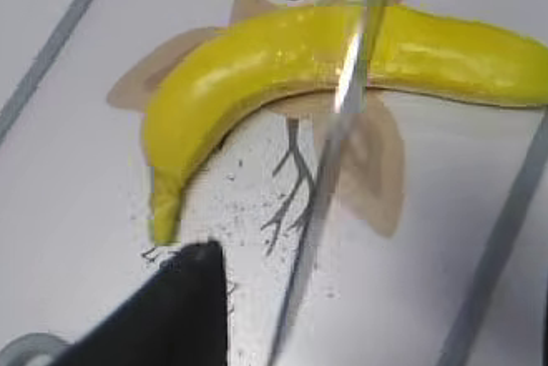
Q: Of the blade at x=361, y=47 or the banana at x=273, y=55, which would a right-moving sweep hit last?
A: The blade
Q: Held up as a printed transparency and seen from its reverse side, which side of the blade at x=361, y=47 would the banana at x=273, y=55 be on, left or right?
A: Right
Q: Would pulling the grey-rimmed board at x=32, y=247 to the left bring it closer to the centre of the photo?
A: No
